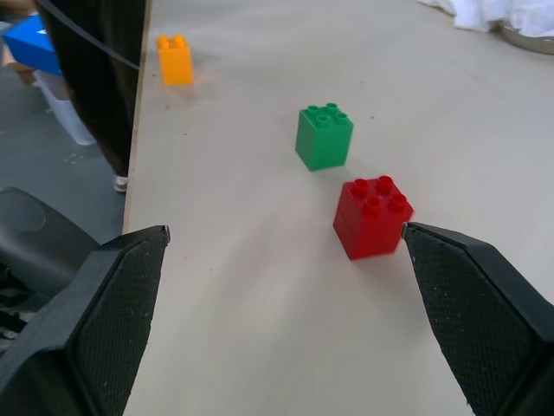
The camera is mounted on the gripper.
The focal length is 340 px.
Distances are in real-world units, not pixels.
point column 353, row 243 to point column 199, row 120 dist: 7.4 inches.
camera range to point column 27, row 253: 14.6 inches.
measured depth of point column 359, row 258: 8.1 inches.
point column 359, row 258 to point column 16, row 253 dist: 14.3 inches.
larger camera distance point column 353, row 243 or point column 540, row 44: Point column 540, row 44.
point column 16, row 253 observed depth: 14.3 inches.
